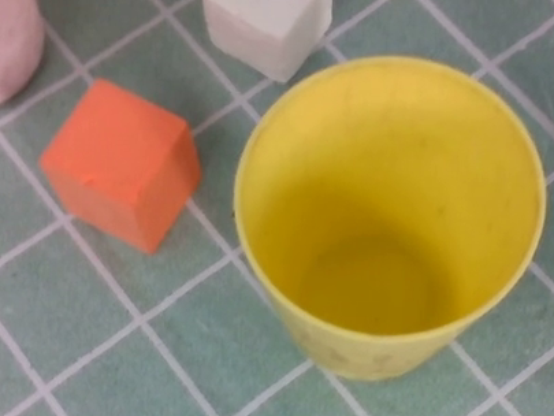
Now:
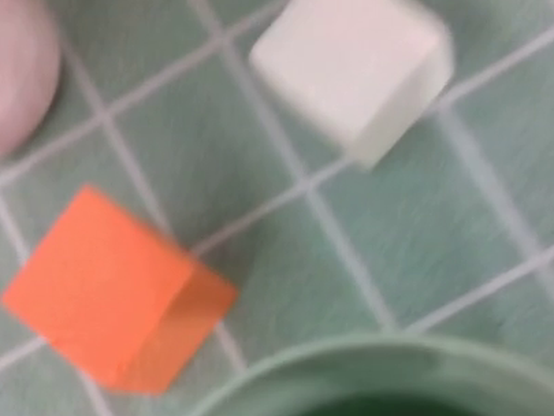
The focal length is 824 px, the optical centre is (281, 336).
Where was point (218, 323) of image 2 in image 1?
[188, 198]
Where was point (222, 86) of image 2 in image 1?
[170, 44]
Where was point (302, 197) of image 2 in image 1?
[240, 107]
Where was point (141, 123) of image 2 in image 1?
[111, 73]
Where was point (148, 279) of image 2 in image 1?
[150, 132]
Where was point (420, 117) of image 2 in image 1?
[314, 49]
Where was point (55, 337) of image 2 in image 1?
[82, 180]
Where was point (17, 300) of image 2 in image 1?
[49, 159]
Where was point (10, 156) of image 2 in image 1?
[7, 105]
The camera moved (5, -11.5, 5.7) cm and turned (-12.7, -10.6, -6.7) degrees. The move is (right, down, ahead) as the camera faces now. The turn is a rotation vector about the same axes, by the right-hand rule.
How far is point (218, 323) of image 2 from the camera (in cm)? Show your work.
In image 1: (188, 198)
Lens distortion: small
With the camera's turn undone = (188, 198) rotated by (12.7, 10.6, 6.7) degrees = (369, -2)
Shift in y = -2 - 323 = -325 px
Pixels from centre = -2 - 336 = -338 px
Depth = (focal length × move down - pixels from centre × move ahead) / shift = (824 × (-11.5) - (-338) × 5.7) / (-325) = (-9476 - (-1926.6)) / (-325) = -7549.4 / (-325) = 23.2 cm
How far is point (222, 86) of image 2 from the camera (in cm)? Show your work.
In image 1: (170, 44)
Lens distortion: small
With the camera's turn undone = (170, 44) rotated by (12.7, 10.6, 6.7) degrees = (370, -185)
Shift in y = -185 - 86 = -271 px
Pixels from centre = -185 - 336 = -521 px
Depth = (focal length × move down - pixels from centre × move ahead) / shift = (824 × (-11.5) - (-521) × 5.7) / (-271) = (-9476 - (-2969.7)) / (-271) = -6506.3 / (-271) = 24.0 cm
